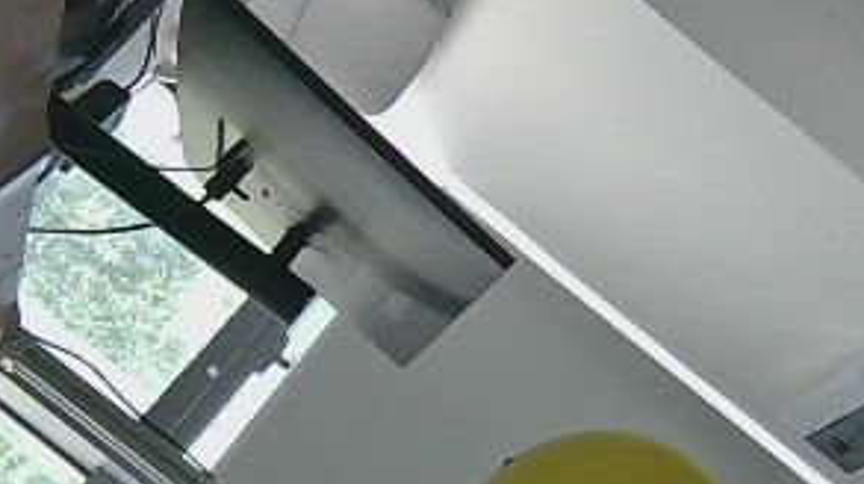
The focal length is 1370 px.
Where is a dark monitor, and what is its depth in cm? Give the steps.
Position in the image: (331, 193)
Opposite edges: (176, 52), (455, 311)
Size in pixels = sqrt((455 - 176)^2 + (311 - 52)^2) = 381 px
True size ≈ 31.1 cm
Depth = focal length * true size / size in pixels = 1370 * 31.1 / 381 = 111.8 cm
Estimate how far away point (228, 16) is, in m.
0.993
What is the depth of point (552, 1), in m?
2.403
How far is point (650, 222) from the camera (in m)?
2.694
